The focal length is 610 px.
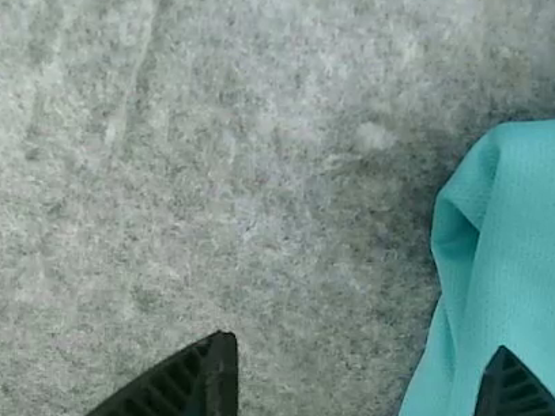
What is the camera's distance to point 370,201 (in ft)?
0.562

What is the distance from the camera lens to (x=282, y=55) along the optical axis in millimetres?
160

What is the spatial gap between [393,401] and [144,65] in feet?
0.413

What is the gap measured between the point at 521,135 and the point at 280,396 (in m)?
0.106

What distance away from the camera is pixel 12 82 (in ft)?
0.525

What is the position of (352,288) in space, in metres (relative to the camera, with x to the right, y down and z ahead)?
(0.022, 0.024, 0.180)

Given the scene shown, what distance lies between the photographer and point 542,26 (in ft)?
0.519

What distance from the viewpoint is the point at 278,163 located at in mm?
168

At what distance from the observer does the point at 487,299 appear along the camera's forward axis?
0.482ft

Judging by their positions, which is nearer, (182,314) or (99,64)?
(99,64)

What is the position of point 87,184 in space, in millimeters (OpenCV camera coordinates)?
(-52, -6, 168)

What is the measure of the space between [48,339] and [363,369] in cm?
9.6

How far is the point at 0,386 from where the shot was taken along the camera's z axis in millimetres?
186

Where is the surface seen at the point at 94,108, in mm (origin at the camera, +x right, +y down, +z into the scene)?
(-48, -26, 162)

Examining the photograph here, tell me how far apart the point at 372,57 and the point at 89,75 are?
0.072 m

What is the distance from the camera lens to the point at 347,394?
0.628 ft

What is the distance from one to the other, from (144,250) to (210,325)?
3.0 cm

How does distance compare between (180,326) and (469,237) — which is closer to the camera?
(469,237)

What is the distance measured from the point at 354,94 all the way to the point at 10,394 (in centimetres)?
13.7

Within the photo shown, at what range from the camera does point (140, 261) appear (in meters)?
0.175

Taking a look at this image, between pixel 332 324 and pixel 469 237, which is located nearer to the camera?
pixel 469 237
